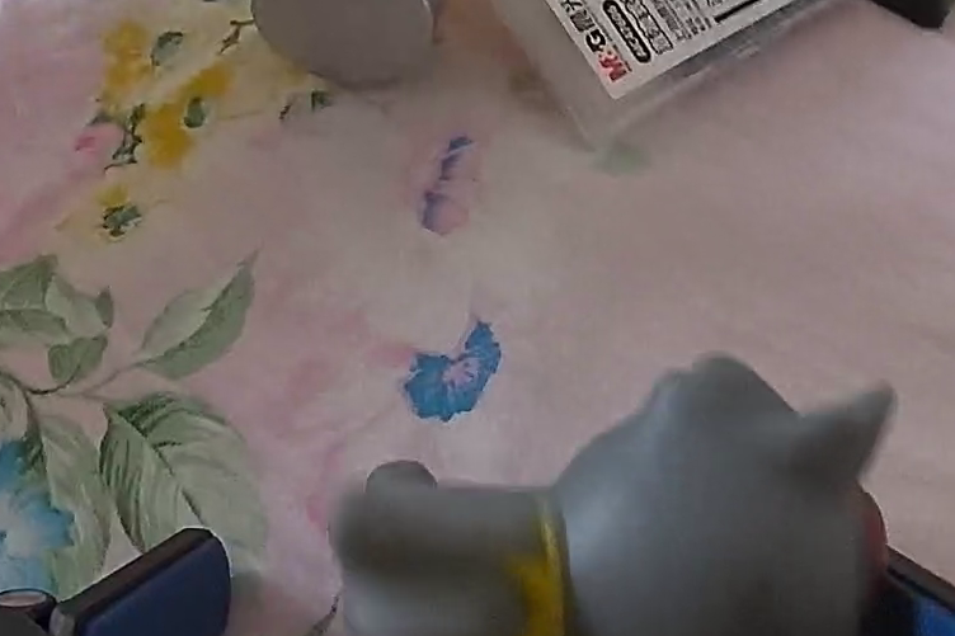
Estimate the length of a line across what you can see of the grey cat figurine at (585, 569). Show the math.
True span ≈ 6.8 cm
Edges: (341, 565), (881, 574)
Span in the image = sqrt((881 - 341)^2 + (574 - 565)^2) = 540 px
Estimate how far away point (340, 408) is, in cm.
16.6
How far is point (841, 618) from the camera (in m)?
0.108
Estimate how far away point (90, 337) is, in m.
0.172
